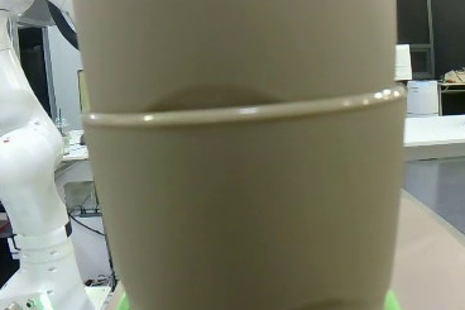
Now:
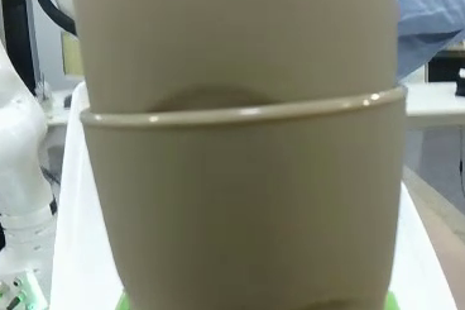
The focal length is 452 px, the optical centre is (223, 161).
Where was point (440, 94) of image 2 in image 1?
[453, 125]
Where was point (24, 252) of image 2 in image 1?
[38, 273]
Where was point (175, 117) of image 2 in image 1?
moved
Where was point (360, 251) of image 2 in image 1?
on the gripper
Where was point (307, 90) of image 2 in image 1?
moved
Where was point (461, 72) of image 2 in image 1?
out of view
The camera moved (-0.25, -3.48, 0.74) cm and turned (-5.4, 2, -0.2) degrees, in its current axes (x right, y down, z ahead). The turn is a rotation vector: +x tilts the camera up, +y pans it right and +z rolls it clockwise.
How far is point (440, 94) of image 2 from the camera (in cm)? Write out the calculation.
In image 1: (453, 125)
Lens distortion: too large to triangulate
Depth by eye ≈ 184.5 cm
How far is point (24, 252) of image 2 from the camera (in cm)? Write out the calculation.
In image 1: (38, 273)
Lens distortion: too large to triangulate
Depth by eye ≈ 78.5 cm
